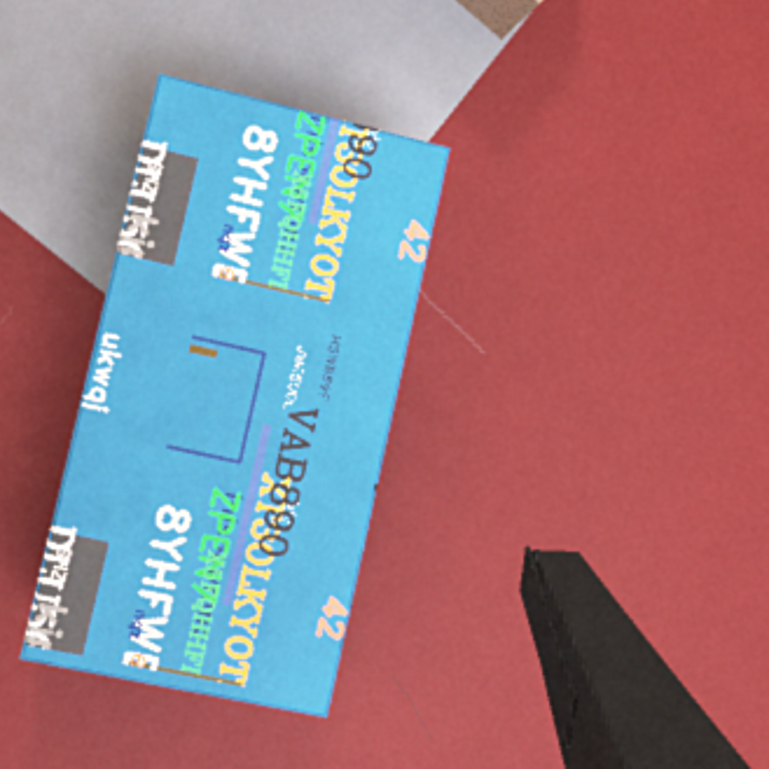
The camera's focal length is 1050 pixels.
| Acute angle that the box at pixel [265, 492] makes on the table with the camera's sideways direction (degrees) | 77 |
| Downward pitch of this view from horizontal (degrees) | 77 |
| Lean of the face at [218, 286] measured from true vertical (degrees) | 90 |
